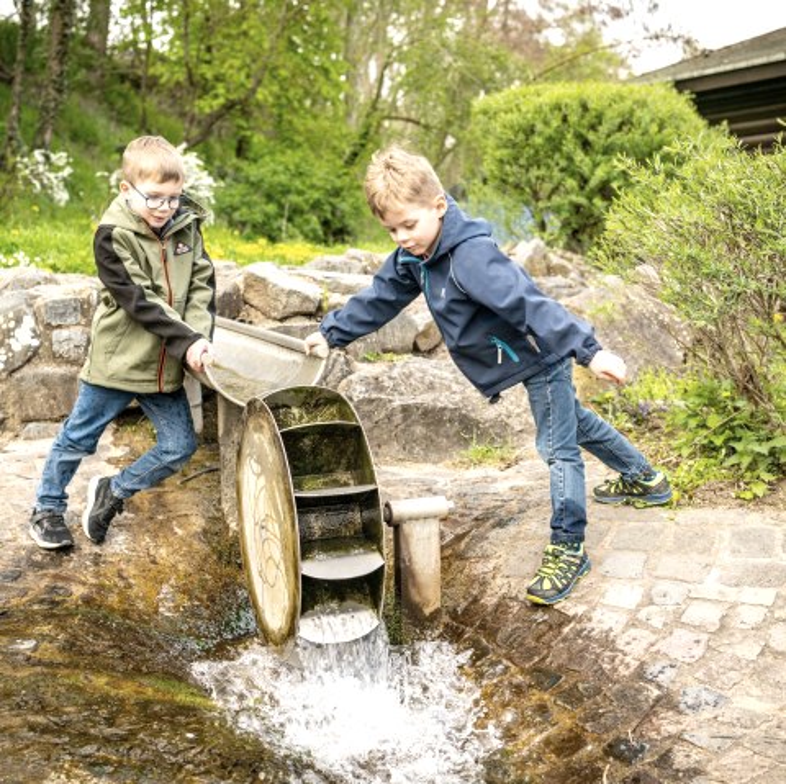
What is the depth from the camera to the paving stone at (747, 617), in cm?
335.0
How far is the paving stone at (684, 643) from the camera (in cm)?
328.5
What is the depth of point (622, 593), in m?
3.625
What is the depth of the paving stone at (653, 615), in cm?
346.4
